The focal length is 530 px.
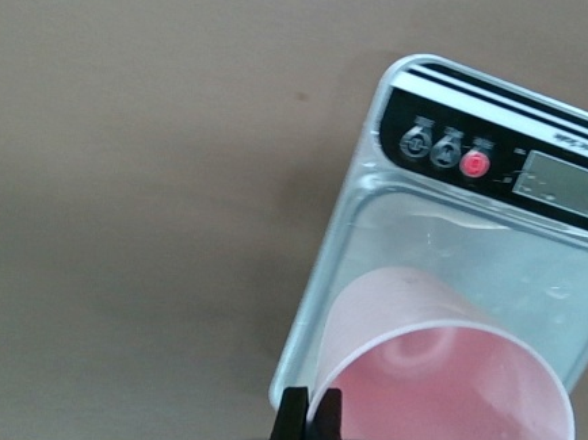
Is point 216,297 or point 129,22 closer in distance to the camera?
point 129,22

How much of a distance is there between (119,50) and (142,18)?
18 mm

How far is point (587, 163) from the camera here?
0.232 meters

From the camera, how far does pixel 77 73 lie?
0.813ft

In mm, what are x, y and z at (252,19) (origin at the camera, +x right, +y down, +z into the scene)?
(-18, -89, 236)

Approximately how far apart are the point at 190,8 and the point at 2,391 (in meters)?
0.239

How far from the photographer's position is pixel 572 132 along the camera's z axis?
0.228 meters

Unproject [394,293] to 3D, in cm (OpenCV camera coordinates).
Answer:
(3.7, 2.7, 19.0)

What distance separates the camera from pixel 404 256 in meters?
0.237

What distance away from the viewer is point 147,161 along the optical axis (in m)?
0.262

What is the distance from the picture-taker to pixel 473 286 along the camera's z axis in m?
0.240

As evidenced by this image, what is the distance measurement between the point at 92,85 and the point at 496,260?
7.97 inches

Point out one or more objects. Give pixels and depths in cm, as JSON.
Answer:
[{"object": "pink cup", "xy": [449, 401], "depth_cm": 19.9}]

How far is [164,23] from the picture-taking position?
23.8 cm

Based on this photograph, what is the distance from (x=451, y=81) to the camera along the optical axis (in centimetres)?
22.2

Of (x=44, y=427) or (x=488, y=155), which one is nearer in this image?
(x=488, y=155)

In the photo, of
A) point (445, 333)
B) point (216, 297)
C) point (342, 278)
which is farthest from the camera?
point (216, 297)

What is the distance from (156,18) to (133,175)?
74 mm
